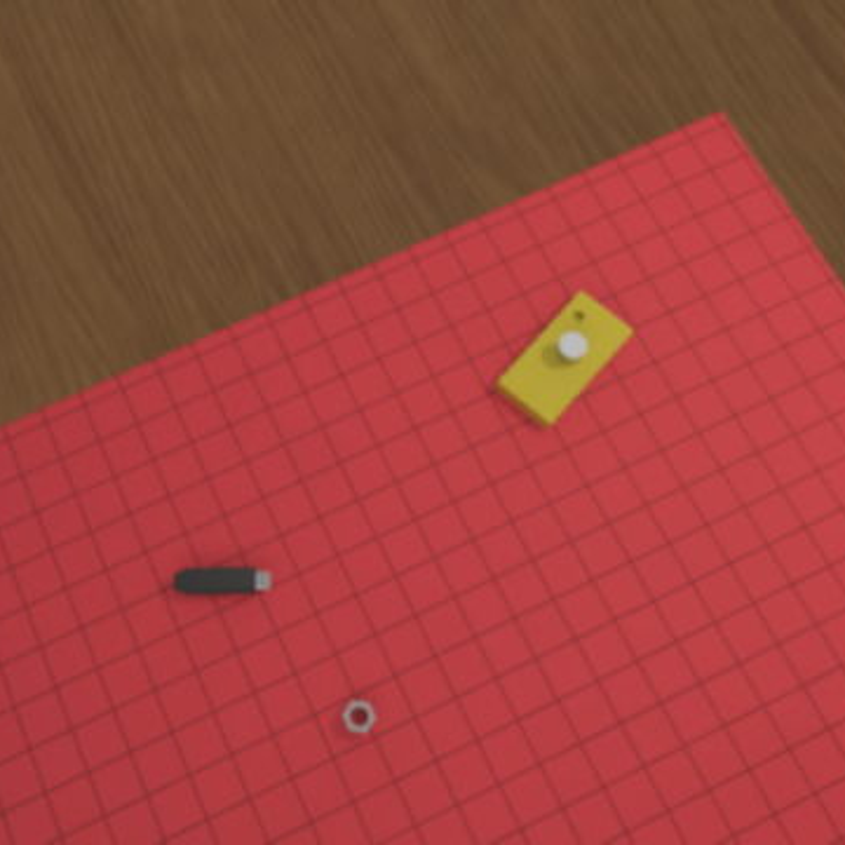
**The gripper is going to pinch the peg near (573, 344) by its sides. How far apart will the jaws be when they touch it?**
1.3 cm

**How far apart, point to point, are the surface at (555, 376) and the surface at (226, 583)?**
19.0 cm

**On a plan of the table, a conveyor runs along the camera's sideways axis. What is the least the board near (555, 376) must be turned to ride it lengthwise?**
49°

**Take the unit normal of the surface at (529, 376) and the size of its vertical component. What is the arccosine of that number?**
0°

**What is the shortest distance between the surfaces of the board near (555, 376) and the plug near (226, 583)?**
14.6 cm

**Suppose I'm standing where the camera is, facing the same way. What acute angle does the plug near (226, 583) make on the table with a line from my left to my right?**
2°

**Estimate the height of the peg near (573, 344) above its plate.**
1.1 cm

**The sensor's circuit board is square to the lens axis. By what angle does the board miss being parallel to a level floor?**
19°

